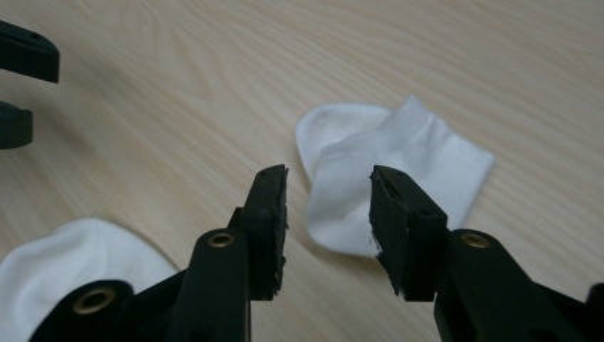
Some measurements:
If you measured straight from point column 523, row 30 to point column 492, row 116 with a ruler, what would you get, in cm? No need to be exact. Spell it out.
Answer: eight centimetres
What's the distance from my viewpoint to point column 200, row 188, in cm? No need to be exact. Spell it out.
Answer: eighteen centimetres
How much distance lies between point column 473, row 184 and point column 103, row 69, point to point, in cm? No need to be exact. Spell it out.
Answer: twenty-five centimetres
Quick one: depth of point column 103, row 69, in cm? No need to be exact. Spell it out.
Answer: twenty-two centimetres
